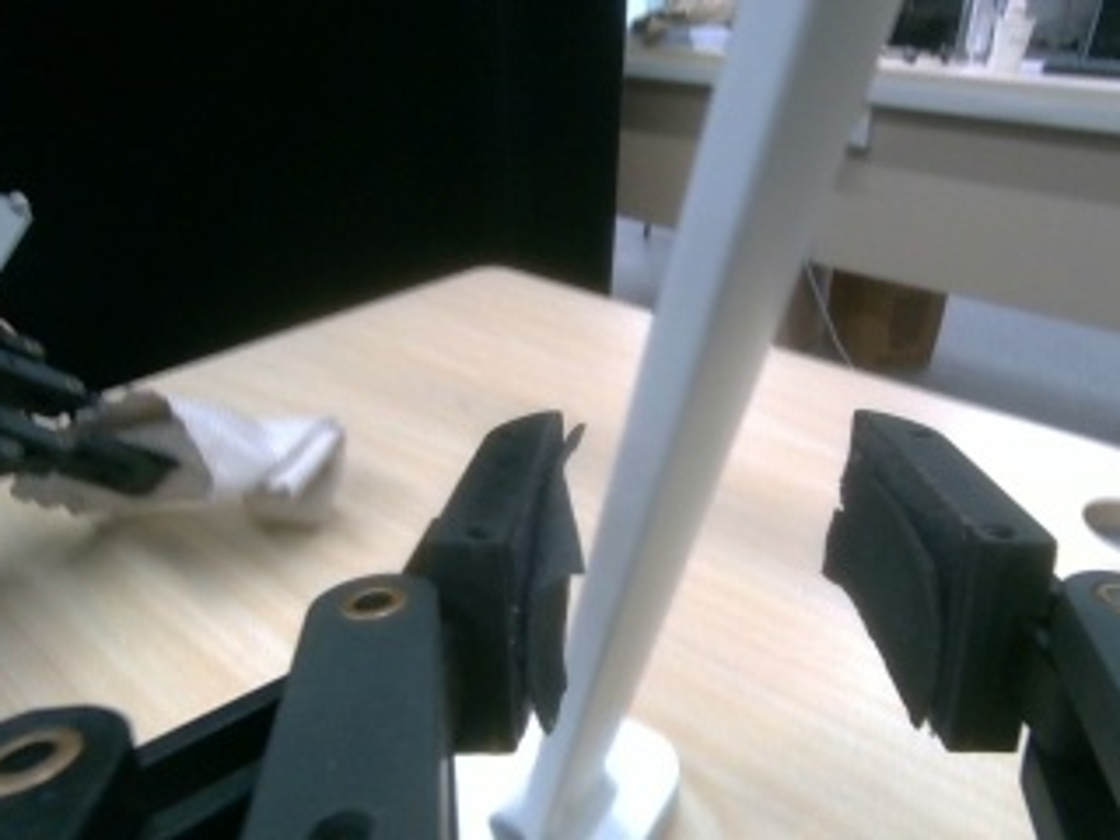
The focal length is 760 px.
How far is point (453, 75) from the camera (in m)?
1.103
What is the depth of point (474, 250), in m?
1.254
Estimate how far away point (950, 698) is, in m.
0.075
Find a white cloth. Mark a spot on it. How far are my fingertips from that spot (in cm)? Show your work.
Where the fingertips would meet: pixel (699, 465), depth ≈ 11.2 cm
White cloth: pixel (257, 463), depth ≈ 34.2 cm
Ahead = object depth - fingertip depth = 34.2 - 11.2 = 23.0 cm
Right of the fingertips ≈ -18.1 cm
Down from the fingertips ≈ 1.3 cm
Straight-line distance = sqrt(ahead^2 + right^2 + down^2) = sqrt(23.0^2 + (-18.1)^2 + 1.3^2) = 29.3 cm
